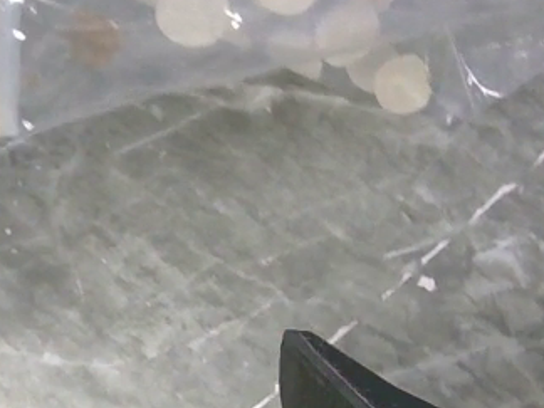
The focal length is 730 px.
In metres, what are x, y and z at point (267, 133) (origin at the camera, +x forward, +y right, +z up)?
(0.376, -0.004, 0.035)

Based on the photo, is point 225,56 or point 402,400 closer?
point 402,400

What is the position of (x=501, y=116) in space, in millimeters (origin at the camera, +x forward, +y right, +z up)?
(380, 107, 41)

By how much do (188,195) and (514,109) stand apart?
6.38 inches

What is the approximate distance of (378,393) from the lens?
10.7cm

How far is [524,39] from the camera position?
389mm

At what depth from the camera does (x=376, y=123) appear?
378 millimetres

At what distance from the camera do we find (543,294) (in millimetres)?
362

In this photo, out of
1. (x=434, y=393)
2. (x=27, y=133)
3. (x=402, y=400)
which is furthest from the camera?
(x=27, y=133)

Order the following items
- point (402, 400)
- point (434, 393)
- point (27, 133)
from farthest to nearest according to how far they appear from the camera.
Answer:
point (27, 133)
point (434, 393)
point (402, 400)

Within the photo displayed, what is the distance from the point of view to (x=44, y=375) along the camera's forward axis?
347 millimetres

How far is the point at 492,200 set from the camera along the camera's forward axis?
371 mm

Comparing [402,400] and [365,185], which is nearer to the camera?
[402,400]

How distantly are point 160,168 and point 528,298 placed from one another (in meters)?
0.185

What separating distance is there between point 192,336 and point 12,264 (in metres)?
0.100

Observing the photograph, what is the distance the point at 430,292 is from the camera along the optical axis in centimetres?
36.0

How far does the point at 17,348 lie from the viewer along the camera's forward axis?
1.147 feet

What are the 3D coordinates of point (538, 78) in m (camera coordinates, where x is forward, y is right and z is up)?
(0.385, 0.125, 0.060)

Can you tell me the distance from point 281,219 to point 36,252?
126 mm

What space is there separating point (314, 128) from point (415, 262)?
0.082 m

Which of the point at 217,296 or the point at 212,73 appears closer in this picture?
the point at 217,296

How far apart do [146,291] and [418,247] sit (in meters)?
0.132

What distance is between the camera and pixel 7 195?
36.7cm
